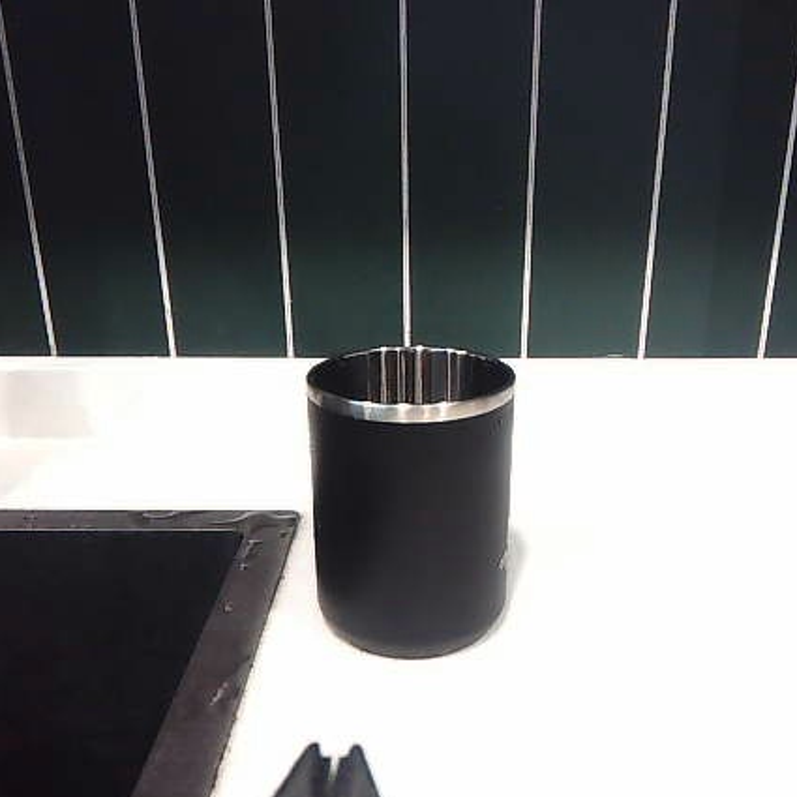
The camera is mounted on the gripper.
Prompt: Determine the physical width of the mug.
1) 8.0 cm
2) 14.7 cm
Response: 1)

Prompt: Estimate, in the real 3D scene, the distance from the mug near (409, 499) to the white speckled tabletop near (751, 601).
1) 8.3 cm
2) 17.7 cm
Response: 2)

Prompt: The mug — how long is it?
1) 5.7 cm
2) 8.7 cm
3) 13.4 cm
Response: 3)

Prompt: Is the white speckled tabletop or the sink the nearer one?
1) the sink
2) the white speckled tabletop
Response: 2)

